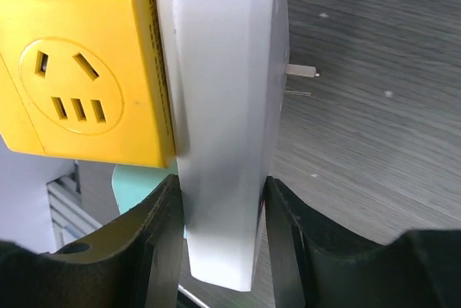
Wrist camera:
Measuring the gap starting at the yellow cube socket and ending at the gripper, which direction would the ruler point, from the camera's view, left or right? Right
Coming at the yellow cube socket from the side nearest the gripper: is that from the left or right in the image? Right
